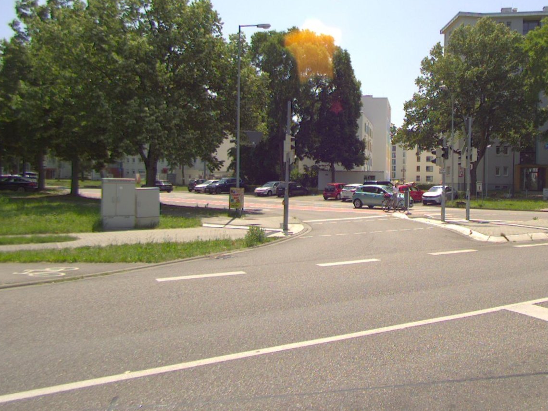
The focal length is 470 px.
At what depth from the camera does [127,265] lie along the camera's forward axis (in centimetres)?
909

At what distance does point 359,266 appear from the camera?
27.8ft

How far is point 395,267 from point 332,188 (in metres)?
35.7

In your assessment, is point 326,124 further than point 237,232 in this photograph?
Yes

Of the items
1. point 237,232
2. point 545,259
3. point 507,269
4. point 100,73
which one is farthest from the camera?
point 100,73

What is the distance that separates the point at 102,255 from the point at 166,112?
1364cm

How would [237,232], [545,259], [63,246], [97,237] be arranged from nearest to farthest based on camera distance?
[545,259] < [63,246] < [97,237] < [237,232]

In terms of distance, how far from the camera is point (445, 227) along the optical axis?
1604 centimetres

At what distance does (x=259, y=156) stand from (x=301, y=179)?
7022 millimetres

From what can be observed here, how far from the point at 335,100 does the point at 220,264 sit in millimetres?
55827

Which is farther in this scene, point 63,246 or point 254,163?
point 254,163

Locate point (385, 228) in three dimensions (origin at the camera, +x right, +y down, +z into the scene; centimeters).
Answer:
(379, 74, 1577)

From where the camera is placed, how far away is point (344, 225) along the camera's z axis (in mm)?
17212

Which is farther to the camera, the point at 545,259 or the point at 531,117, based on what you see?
the point at 531,117

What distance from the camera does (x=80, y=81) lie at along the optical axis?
24592 millimetres

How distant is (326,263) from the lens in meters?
8.79

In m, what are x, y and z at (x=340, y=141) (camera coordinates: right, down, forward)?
(8.70, -8.07, 61.29)

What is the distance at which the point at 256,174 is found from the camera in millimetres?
71001

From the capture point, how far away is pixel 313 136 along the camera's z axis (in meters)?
70.9

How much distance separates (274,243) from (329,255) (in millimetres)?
2408

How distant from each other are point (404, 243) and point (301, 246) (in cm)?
265

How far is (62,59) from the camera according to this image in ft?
72.8

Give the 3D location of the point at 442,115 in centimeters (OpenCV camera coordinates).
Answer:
(1628, -834, 4390)
